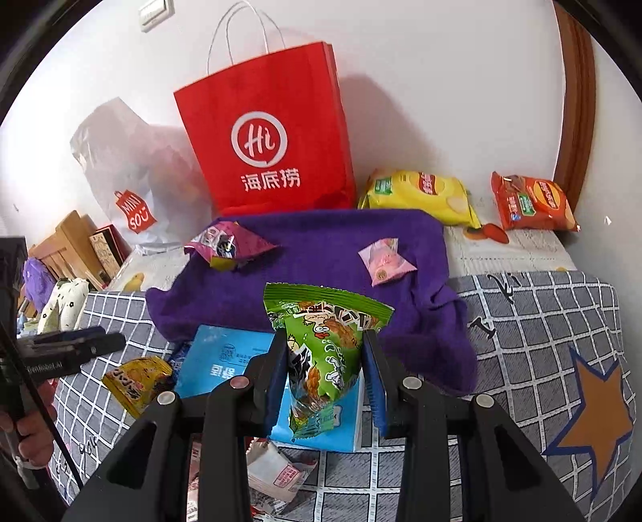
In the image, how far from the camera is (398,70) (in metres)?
0.286

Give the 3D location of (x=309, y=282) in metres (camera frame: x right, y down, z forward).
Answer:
(-0.020, 0.012, 0.300)

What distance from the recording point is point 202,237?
29.5 cm

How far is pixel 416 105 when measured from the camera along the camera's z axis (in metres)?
0.324

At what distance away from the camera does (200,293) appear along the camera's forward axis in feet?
1.003

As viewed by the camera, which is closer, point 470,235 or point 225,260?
point 225,260

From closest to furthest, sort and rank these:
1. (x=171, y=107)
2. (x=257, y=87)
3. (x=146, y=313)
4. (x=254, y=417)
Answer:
1. (x=254, y=417)
2. (x=257, y=87)
3. (x=146, y=313)
4. (x=171, y=107)

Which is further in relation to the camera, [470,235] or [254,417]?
[470,235]

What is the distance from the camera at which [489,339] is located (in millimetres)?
205

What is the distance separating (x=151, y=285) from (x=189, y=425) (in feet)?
1.292

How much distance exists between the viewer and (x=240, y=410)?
6.6 cm

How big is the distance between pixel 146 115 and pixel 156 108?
0.115ft

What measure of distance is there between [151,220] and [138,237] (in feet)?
0.259

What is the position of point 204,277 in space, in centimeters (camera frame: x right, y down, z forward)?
(-17.5, 0.6, 32.6)

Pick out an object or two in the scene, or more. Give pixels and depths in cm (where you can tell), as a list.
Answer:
- red paper bag (269, 141): 29.2 cm
- grey checked cover (541, 321)
- light blue box (224, 357): 17.9 cm
- green triangular snack packet (321, 345): 9.6 cm

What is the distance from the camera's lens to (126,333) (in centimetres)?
28.1

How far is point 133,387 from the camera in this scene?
0.176m

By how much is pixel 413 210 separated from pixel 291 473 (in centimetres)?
33.1
